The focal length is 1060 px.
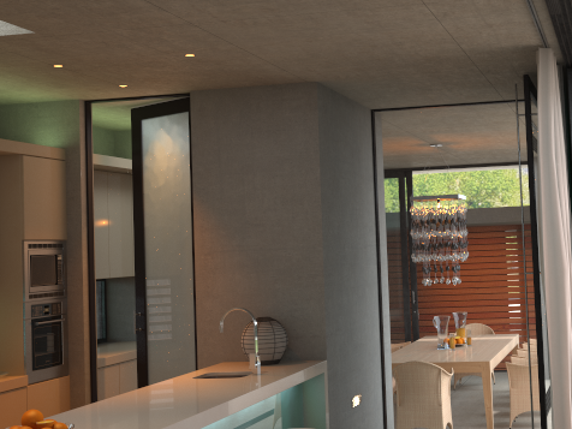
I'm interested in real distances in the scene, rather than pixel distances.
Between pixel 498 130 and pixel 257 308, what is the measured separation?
474 centimetres

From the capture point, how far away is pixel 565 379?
6541 mm

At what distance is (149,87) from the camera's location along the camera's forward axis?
795cm

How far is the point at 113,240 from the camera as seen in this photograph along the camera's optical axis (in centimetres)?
970

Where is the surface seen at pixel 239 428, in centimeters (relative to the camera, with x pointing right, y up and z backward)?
(-27, -129, -653)

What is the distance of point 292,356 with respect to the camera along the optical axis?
25.9 ft

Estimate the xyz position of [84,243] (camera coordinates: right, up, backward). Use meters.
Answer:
(-1.54, -0.22, -8.46)

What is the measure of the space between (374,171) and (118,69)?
3.09 m

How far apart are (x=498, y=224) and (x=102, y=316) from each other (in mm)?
9600

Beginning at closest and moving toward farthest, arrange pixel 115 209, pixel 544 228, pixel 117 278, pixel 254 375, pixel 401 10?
pixel 401 10, pixel 544 228, pixel 254 375, pixel 115 209, pixel 117 278

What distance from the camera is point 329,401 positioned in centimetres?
783

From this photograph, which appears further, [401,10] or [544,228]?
[544,228]

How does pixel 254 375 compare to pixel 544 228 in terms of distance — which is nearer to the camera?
pixel 544 228

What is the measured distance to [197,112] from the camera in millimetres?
8163

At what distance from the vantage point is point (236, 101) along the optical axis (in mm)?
8072

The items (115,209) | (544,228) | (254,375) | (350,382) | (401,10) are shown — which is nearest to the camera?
(401,10)

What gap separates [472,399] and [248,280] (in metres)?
6.45

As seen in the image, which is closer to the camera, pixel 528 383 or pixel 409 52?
pixel 409 52

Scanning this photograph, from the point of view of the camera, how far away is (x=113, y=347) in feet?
32.4

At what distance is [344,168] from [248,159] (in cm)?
91

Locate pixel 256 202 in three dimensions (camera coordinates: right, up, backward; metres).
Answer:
(-0.21, 0.09, -8.00)

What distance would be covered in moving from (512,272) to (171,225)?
40.9ft

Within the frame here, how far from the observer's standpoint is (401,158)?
14867mm
